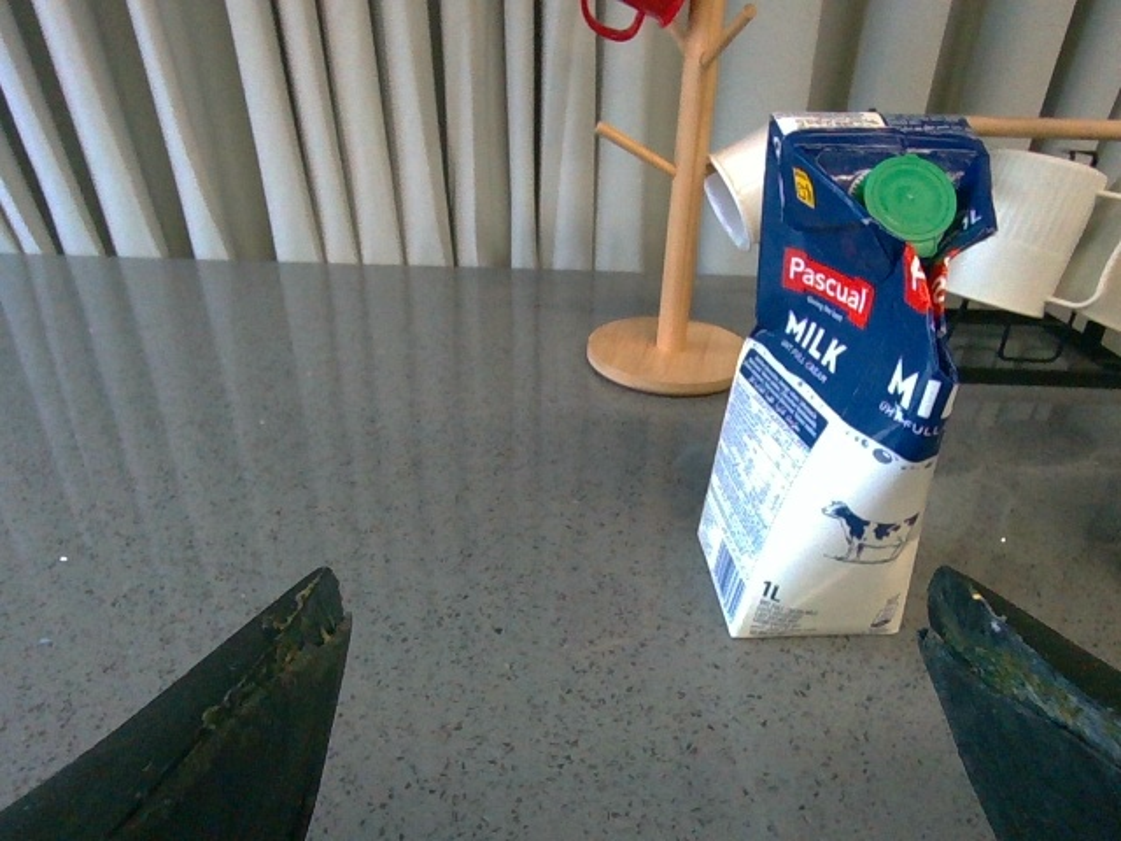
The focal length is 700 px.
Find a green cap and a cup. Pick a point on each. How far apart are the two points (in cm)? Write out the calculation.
Green cap: pixel (908, 197), depth ≈ 22.1 cm
Cup: pixel (1044, 193), depth ≈ 44.6 cm
Gap across the image ≈ 21.6 cm
Depth gap = 44.6 - 22.1 = 22.5 cm
Distance = √(gap across the image² + depth gap²) = √(21.6² + 22.5²) = 31.2 cm
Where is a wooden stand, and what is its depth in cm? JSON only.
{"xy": [668, 354], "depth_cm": 52.9}
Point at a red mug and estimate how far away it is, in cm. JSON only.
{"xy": [608, 34], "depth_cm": 44.0}
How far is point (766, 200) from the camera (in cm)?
26.1
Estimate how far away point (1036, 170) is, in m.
0.445
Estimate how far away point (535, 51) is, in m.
0.643
